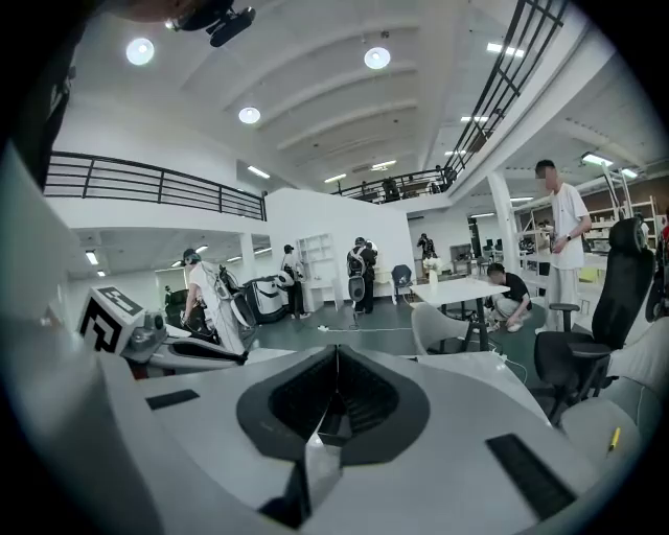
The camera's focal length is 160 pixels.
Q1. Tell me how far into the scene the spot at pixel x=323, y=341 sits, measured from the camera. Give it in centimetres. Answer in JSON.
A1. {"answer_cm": 239.6}

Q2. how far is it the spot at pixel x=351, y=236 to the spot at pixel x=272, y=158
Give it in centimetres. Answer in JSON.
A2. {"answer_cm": 500.1}

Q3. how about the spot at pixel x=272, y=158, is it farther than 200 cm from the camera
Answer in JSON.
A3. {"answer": true}

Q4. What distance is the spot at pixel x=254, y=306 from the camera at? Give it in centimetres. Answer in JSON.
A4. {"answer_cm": 329.0}

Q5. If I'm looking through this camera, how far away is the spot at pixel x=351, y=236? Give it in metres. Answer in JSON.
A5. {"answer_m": 3.872}

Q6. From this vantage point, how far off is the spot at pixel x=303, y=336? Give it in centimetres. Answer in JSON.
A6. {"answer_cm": 261.9}

